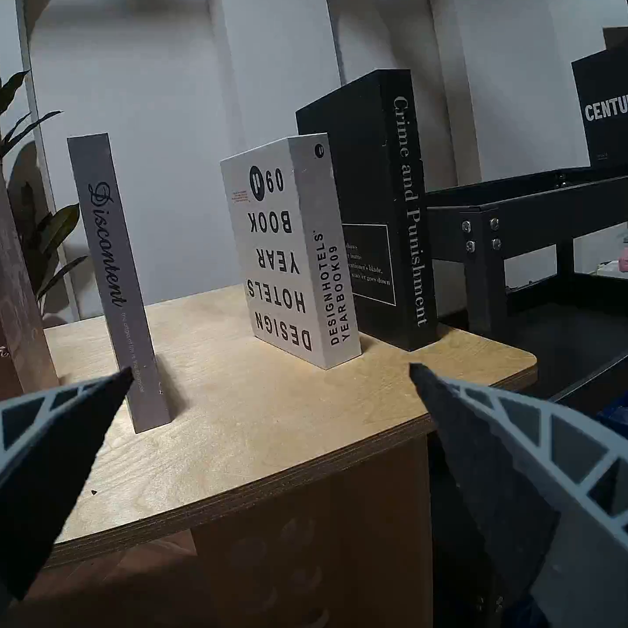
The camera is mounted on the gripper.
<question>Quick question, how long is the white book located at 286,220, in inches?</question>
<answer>8.5 in end to end.</answer>
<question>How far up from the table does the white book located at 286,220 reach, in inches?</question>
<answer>I'd say 8.1 in.</answer>
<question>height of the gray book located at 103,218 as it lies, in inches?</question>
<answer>I'd say 9.1 in.</answer>
